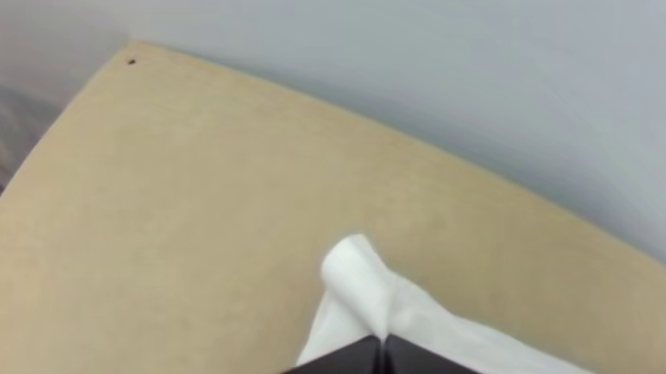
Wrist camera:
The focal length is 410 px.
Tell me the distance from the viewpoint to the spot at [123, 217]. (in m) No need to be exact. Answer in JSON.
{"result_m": 0.24}
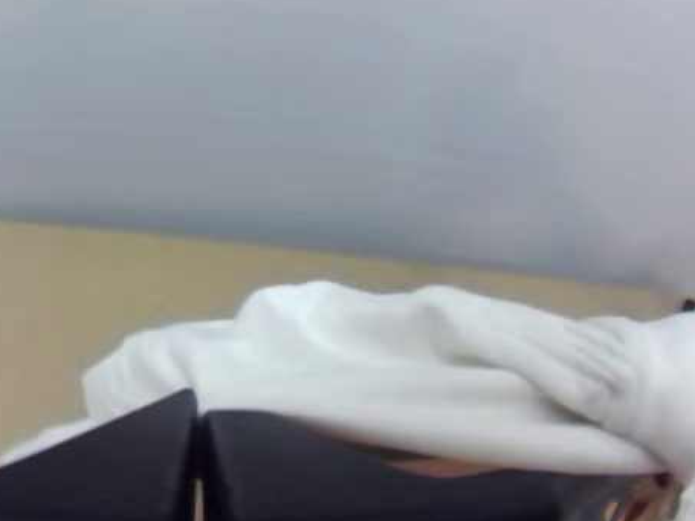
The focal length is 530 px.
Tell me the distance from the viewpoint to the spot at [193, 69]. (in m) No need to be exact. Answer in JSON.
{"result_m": 0.37}
